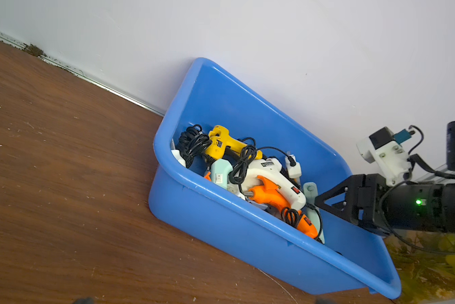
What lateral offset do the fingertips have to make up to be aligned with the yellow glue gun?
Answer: 4.7 centimeters to the right
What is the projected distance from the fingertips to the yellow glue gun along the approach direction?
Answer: about 33.4 centimeters
